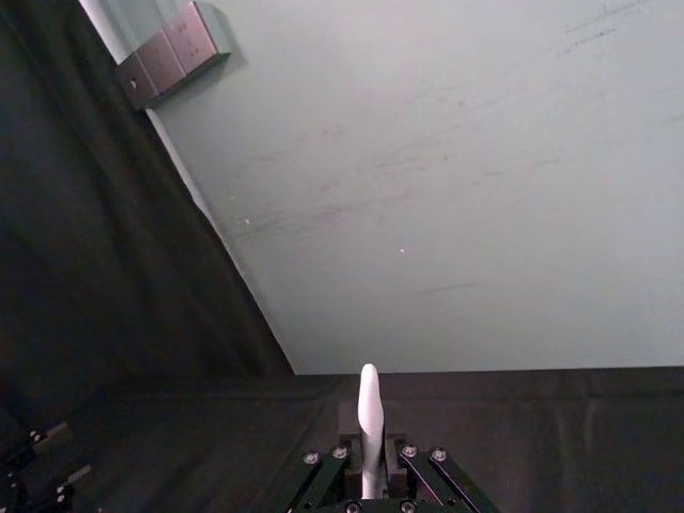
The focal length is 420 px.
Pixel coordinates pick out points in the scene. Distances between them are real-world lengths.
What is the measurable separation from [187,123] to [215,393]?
549mm

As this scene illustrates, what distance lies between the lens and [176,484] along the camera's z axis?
0.479 m

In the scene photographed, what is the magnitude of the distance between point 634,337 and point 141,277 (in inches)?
36.80

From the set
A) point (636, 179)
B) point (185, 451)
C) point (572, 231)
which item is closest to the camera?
point (185, 451)

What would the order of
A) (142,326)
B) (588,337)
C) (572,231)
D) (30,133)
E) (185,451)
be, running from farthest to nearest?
(142,326) → (30,133) → (588,337) → (572,231) → (185,451)

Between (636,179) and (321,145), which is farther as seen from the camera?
(321,145)

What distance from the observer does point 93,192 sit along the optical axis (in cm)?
84.2

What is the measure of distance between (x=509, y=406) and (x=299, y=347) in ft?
2.278

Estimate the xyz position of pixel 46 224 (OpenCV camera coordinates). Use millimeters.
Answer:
(-563, -61, 796)

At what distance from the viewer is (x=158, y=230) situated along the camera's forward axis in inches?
35.75

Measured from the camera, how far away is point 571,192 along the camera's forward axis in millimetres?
614

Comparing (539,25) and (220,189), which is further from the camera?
(220,189)

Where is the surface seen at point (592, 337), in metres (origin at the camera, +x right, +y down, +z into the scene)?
(0.422, 0.135, 0.702)

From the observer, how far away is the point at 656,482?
0.283 meters

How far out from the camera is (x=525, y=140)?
60.9cm

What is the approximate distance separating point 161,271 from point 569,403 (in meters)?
0.818

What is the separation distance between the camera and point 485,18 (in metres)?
0.562

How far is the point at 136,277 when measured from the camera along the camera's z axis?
0.895 m

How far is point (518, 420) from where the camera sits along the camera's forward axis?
0.376 meters

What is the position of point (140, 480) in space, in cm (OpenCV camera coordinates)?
(-24.7, 27.5, 51.4)

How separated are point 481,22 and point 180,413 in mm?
707

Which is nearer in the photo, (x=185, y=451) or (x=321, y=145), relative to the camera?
(x=185, y=451)

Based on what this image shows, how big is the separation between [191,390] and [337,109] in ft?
1.731
